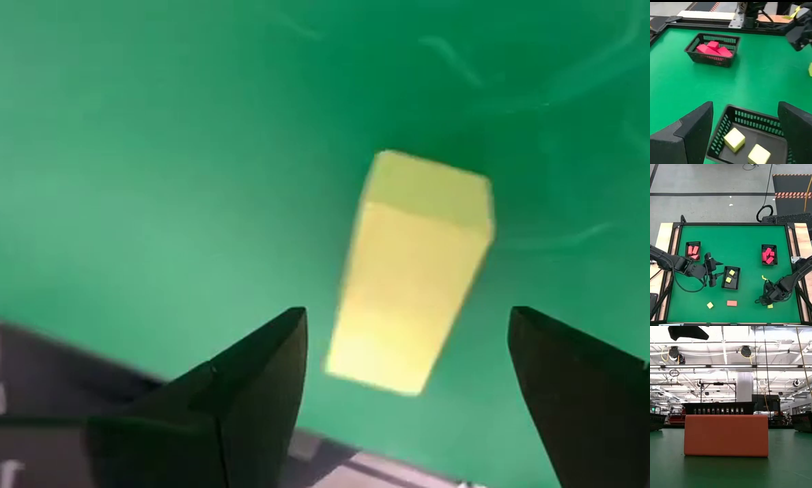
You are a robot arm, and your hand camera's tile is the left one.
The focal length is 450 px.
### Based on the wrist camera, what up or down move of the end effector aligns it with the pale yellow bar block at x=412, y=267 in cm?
Up 1.3 centimeters

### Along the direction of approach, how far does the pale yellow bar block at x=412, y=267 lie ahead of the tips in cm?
Roughly 0.6 centimeters

